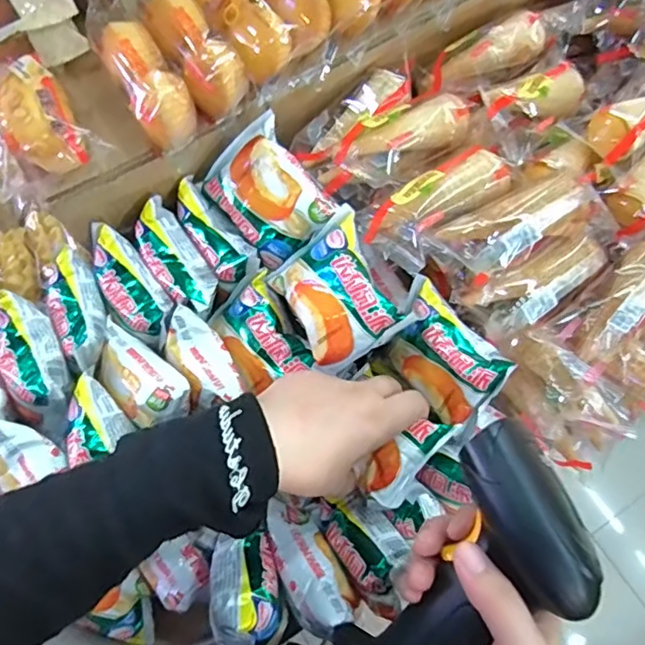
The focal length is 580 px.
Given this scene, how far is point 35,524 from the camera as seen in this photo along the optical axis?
0.872ft

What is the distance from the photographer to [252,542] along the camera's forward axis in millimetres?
379

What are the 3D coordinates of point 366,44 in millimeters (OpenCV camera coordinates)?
(34, -210, 437)

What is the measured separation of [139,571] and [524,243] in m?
0.349

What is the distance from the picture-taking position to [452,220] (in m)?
0.393

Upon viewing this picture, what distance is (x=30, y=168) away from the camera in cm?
39.7

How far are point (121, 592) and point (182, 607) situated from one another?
2.07 inches

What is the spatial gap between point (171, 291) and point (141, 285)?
2.5cm

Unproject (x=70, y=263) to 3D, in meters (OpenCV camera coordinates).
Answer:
(-0.183, -0.043, 0.420)

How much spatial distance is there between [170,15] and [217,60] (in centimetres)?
4.7

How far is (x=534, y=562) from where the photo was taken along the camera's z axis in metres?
0.264

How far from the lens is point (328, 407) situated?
1.062 feet

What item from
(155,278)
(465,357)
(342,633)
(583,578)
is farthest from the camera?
(155,278)

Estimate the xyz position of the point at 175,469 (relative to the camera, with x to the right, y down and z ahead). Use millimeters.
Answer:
(-71, 71, 278)

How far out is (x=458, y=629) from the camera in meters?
0.279

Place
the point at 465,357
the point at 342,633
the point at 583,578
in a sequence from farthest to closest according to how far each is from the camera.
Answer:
the point at 465,357, the point at 342,633, the point at 583,578

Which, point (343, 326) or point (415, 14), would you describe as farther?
point (415, 14)

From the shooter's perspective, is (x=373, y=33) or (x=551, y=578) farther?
(x=373, y=33)

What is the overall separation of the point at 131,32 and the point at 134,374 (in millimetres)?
226

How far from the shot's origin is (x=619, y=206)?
432 mm

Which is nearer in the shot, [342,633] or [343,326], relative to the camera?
[342,633]

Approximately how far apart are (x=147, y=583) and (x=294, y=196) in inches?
11.41

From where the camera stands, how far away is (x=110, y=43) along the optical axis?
384 mm
